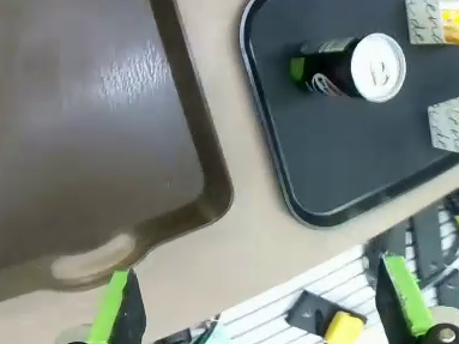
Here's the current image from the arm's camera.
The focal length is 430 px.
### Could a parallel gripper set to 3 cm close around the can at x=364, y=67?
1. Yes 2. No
2. No

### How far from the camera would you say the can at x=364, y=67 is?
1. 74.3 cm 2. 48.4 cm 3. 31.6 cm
3. 31.6 cm

